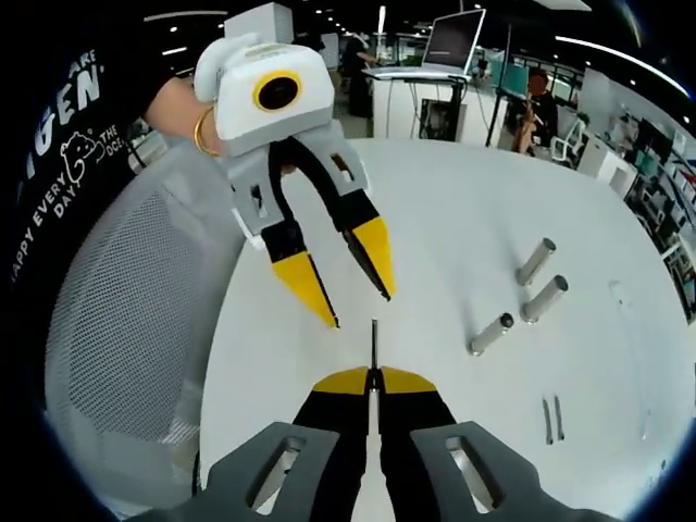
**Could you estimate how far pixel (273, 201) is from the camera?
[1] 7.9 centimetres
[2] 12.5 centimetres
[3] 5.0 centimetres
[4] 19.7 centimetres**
2

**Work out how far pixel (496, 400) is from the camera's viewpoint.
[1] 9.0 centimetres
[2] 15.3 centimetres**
2

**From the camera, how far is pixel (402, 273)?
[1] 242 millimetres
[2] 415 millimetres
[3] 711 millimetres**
1

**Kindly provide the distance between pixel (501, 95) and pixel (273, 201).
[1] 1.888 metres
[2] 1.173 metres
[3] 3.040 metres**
1

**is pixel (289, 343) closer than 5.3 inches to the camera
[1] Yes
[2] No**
2

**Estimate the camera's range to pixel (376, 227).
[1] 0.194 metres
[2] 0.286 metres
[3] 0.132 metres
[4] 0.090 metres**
3

